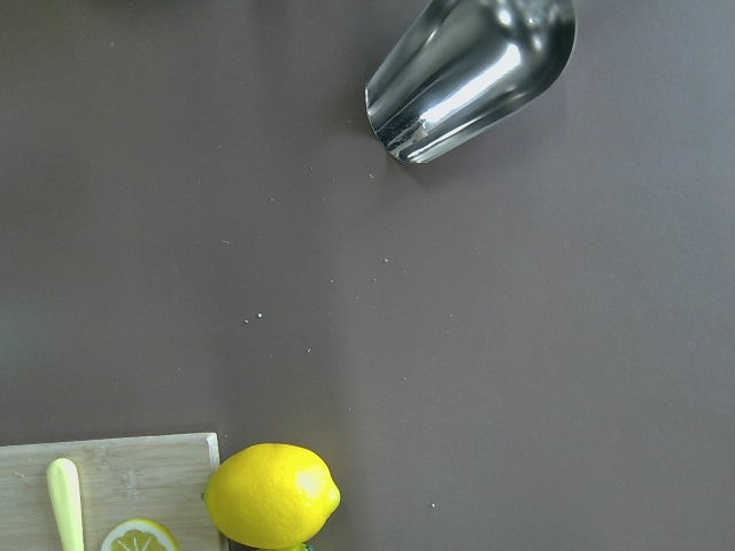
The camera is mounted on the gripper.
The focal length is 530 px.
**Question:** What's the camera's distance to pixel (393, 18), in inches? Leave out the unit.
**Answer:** 15.2

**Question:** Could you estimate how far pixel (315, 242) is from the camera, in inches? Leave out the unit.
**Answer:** 15.4

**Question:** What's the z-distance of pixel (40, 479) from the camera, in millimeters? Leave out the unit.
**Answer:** 404

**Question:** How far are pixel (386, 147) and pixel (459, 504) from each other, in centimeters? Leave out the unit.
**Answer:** 26.4

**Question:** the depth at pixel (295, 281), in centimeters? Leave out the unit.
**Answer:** 39.4

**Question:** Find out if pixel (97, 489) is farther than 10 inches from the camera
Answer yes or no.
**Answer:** yes

